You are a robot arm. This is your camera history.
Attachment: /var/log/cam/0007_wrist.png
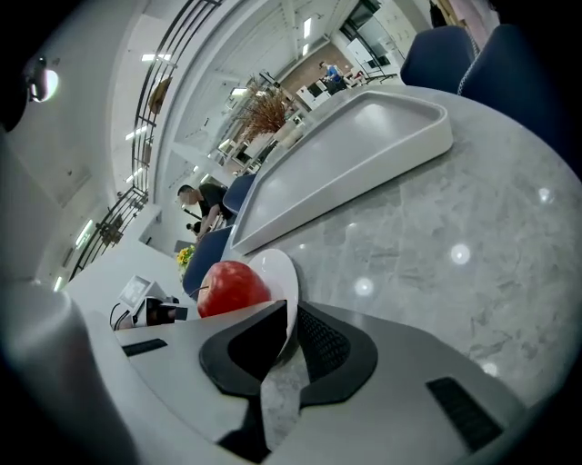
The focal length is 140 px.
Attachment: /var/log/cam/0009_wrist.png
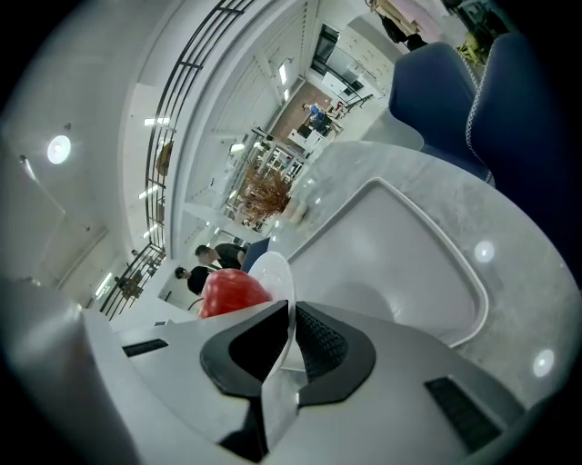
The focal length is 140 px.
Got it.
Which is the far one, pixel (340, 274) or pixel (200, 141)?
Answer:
Pixel (200, 141).
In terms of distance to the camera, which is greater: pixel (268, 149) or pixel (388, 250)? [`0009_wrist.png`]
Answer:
Pixel (268, 149).
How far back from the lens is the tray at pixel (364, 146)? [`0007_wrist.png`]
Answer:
About 13.3 cm.
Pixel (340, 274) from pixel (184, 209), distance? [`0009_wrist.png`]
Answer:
About 310.6 cm.
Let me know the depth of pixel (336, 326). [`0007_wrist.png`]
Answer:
About 6.4 cm.
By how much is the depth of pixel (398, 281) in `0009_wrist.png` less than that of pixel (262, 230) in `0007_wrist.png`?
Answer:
7.1 cm.
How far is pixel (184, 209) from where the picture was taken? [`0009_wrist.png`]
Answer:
About 228.7 cm.
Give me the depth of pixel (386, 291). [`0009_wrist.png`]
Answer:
About 11.7 cm.
